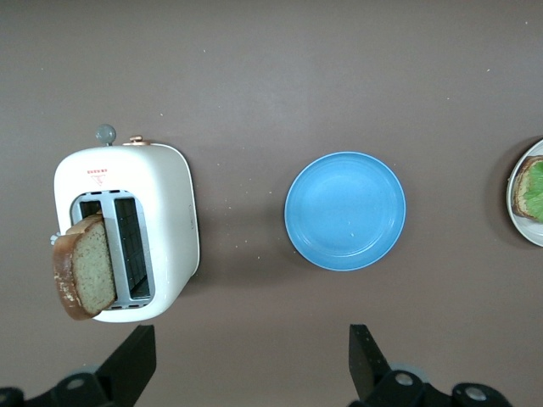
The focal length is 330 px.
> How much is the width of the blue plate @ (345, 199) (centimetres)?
19.7 centimetres
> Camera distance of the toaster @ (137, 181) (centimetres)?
38.6 centimetres
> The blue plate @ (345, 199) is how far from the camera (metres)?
0.549 metres
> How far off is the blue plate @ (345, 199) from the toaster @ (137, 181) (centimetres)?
32.5 centimetres
